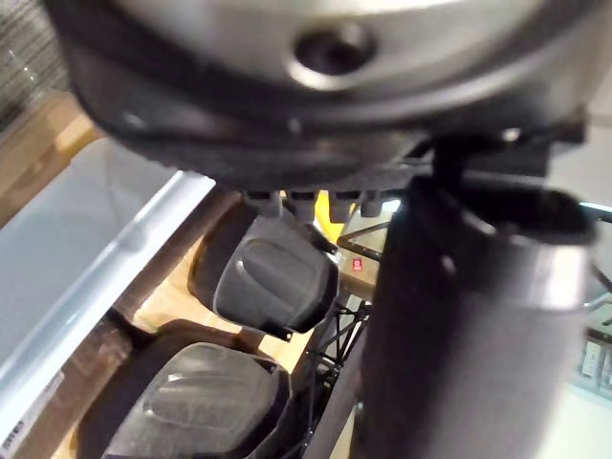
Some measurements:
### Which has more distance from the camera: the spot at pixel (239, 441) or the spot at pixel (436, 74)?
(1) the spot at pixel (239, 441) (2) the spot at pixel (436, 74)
1

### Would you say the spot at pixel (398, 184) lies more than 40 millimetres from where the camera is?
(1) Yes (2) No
1

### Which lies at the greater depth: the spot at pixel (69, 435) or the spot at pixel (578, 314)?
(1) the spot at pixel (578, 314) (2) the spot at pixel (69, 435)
2

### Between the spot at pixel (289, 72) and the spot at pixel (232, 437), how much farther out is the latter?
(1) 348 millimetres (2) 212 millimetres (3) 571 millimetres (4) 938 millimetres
1

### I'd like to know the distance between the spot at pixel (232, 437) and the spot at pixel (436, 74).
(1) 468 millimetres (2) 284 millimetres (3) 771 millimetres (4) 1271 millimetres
1

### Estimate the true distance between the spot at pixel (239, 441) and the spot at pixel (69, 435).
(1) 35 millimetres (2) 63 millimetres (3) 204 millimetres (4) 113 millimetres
3

